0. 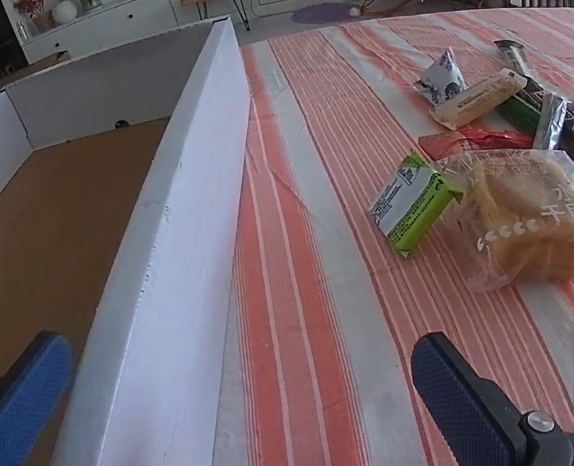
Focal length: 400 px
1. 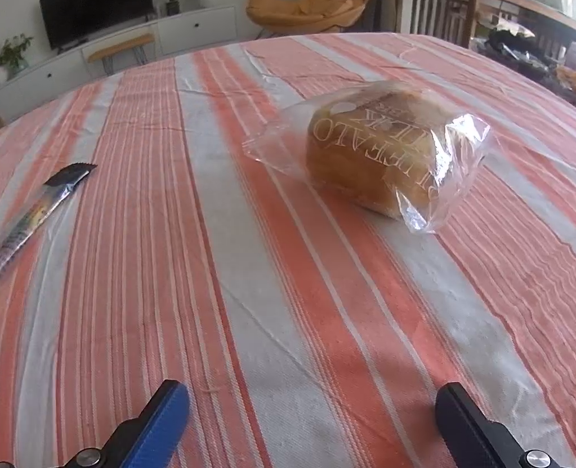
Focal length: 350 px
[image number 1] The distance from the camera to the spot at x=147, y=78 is 42 cm.
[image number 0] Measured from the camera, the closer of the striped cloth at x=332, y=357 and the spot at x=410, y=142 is the striped cloth at x=332, y=357.
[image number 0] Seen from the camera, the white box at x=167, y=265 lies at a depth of 16 cm.
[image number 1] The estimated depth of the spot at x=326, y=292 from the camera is 14 cm.
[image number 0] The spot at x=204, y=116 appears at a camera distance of 24 cm.
